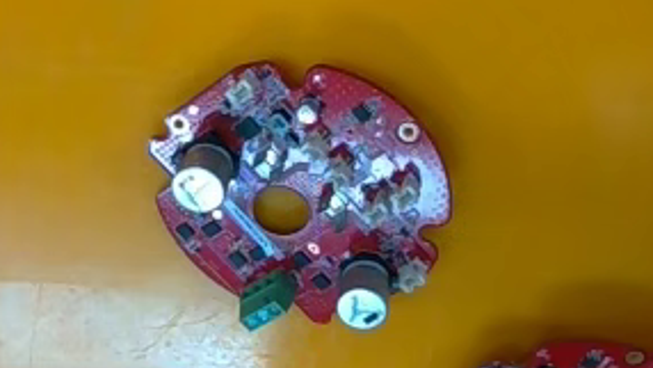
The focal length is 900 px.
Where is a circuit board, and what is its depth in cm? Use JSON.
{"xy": [364, 174], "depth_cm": 27.1}
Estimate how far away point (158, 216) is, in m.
0.291
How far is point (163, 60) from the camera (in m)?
0.271
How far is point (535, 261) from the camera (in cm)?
29.8
